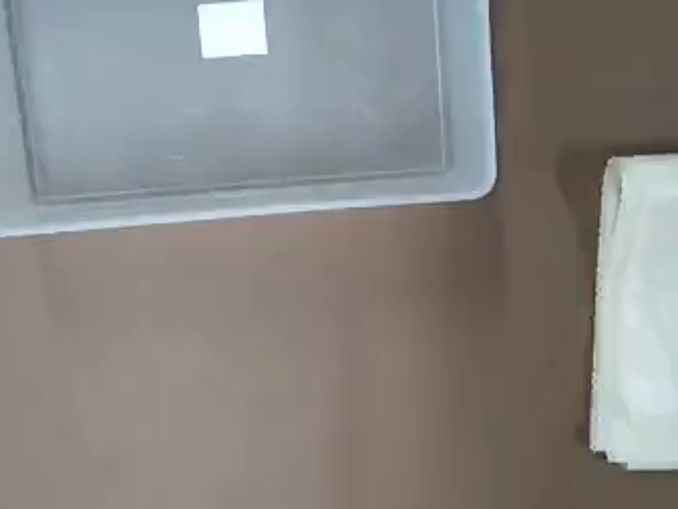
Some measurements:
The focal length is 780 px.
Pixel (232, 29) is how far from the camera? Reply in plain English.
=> 21.6 inches from the camera.
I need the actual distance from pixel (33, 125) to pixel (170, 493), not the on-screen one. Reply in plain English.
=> Roughly 11.3 inches in a straight line.
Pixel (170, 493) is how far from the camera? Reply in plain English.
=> Maybe 22.8 inches.
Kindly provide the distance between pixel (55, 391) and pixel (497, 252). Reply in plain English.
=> My estimate is 13.4 inches.
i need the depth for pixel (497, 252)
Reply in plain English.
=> Looks like 22.2 inches.
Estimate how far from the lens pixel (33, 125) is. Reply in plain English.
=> Approximately 21.9 inches.
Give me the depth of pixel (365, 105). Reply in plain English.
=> 21.8 inches.
